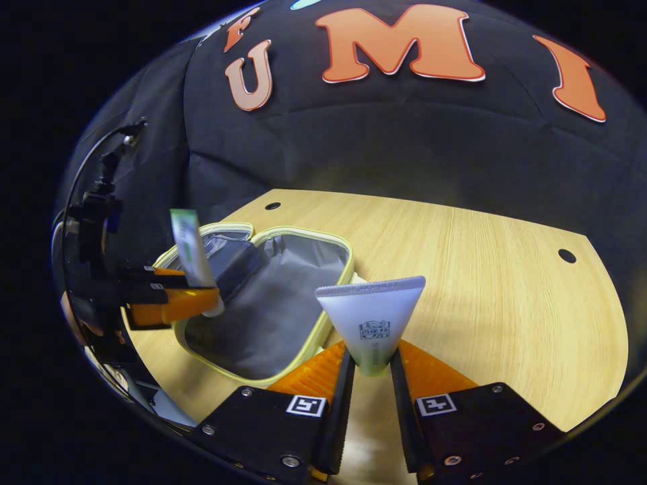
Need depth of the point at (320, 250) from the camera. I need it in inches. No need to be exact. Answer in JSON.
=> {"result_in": 15}
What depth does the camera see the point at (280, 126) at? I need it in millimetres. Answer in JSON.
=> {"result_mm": 566}
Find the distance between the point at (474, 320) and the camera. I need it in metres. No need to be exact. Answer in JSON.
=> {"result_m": 0.23}
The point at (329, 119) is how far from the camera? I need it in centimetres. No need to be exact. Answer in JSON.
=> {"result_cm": 48}
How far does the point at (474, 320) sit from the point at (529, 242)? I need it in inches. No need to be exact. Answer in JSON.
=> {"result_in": 11}
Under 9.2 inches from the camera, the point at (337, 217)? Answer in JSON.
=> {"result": false}
